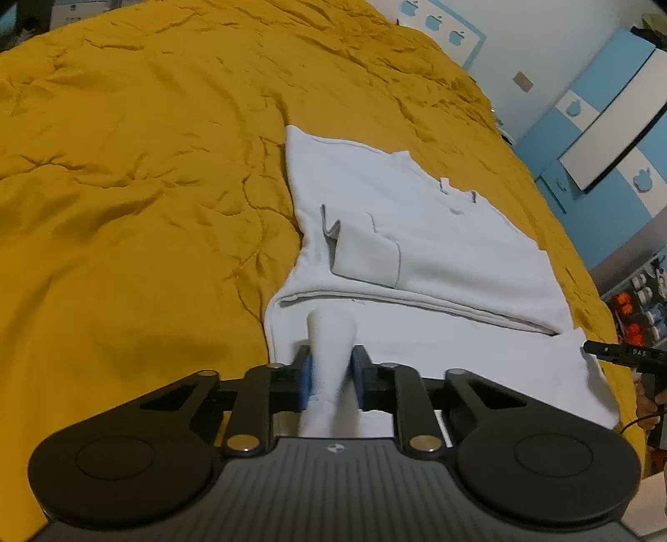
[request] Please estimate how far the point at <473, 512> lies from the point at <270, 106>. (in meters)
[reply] About 0.441 m apart.
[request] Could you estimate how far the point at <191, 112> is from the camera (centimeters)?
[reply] It's 28.0 cm away.
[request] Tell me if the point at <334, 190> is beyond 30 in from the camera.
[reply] no
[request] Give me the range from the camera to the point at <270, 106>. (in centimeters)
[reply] Roughly 36.5 cm from the viewpoint.
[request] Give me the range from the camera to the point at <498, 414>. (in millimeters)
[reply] The point at <498, 414> sits about 65 mm away.
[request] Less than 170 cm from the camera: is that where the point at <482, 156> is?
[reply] yes
